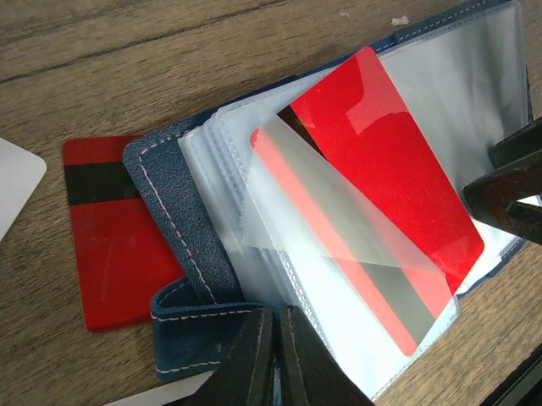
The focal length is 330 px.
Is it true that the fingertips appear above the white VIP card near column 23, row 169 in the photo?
No.
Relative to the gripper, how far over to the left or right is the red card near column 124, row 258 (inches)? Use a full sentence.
Seen from the wrist camera, the red card near column 124, row 258 is offset from the fingertips by 1.7 in left.
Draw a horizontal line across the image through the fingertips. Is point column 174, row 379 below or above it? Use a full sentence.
Point column 174, row 379 appears below the fingertips in the image.
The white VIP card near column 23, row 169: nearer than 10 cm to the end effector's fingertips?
Yes.
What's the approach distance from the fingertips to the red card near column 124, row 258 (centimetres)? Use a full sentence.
For the fingertips to be even with the red card near column 124, row 258, the arm must advance 0.6 cm.
